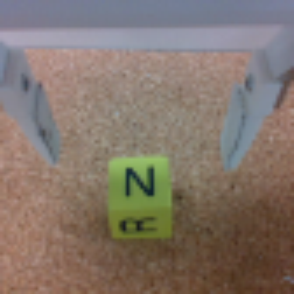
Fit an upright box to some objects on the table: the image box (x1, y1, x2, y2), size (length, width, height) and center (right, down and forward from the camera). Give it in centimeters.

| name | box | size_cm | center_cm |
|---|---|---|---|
| yellow-green letter cube | [108, 158, 172, 238] | [3.5, 3.4, 3.5] | [-0.4, 3.1, 21.2] |

